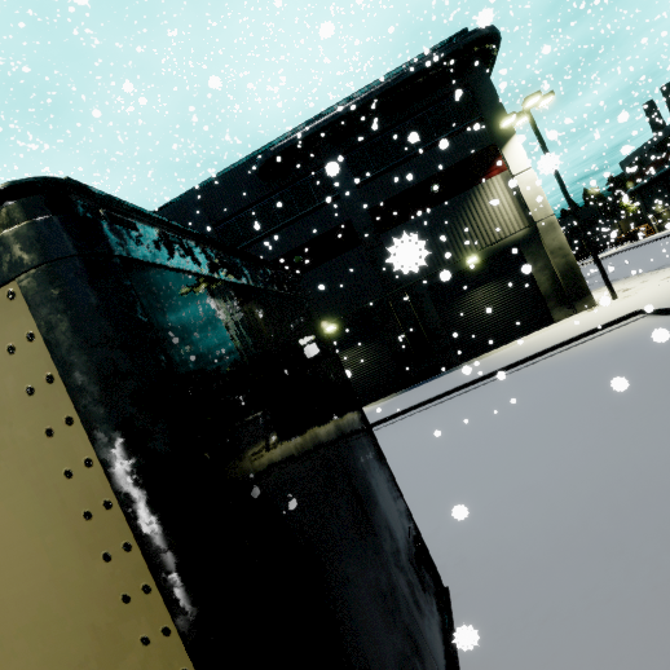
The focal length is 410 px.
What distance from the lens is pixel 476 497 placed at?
7133 mm

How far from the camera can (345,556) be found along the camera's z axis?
5.87ft

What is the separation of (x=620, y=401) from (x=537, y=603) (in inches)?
226

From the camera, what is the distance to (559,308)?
20317 mm

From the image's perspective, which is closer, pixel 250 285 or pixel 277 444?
pixel 277 444

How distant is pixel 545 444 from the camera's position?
7.96 metres

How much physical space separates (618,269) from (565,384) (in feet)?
98.2

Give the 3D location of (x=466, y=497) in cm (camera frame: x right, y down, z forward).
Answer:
(239, 295, 733)

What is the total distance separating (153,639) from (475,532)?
6094 mm

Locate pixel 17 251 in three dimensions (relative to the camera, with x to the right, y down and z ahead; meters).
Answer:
(-0.80, -0.21, 1.08)

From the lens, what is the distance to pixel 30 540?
3.68ft

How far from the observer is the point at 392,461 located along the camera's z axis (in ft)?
37.5

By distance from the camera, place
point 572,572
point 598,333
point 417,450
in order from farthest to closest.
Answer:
1. point 598,333
2. point 417,450
3. point 572,572

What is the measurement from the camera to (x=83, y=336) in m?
1.08

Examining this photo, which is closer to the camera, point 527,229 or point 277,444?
point 277,444

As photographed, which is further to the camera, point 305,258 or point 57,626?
point 305,258

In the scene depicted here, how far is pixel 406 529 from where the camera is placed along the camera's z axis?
10.0 ft

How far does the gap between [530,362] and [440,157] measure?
11869 millimetres

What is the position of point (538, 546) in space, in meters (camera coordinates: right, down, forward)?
(2.61, 2.70, 5.12)

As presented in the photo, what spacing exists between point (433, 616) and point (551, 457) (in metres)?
5.70

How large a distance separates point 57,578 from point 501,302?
22.2 metres

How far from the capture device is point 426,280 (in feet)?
70.6

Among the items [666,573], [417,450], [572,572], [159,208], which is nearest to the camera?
[666,573]
